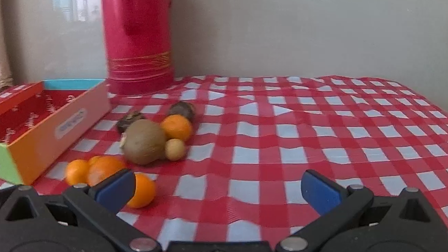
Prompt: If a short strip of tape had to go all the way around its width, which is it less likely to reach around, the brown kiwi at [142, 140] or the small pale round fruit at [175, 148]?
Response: The brown kiwi.

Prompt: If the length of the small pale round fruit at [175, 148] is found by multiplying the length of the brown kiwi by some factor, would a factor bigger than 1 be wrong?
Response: Yes.

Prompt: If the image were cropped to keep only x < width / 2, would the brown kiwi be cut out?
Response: No.

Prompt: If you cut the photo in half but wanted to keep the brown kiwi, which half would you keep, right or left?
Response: Left.

